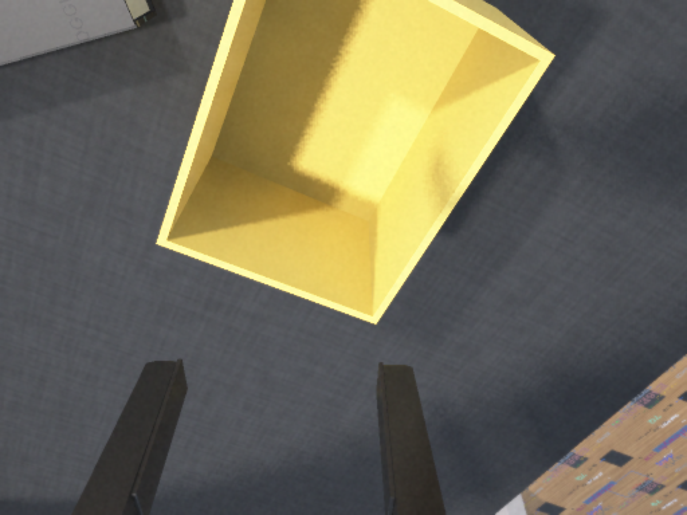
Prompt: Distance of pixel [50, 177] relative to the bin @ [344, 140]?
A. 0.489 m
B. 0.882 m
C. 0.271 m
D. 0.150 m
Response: D

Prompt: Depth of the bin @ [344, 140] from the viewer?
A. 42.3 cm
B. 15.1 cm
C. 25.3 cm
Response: C

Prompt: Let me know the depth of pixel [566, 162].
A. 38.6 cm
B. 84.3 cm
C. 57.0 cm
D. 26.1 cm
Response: D

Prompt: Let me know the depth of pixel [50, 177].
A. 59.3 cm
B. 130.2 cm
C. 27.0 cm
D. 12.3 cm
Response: C

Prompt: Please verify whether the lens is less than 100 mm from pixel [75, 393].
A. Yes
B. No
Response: B

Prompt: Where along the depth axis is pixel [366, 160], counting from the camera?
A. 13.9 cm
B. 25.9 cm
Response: B

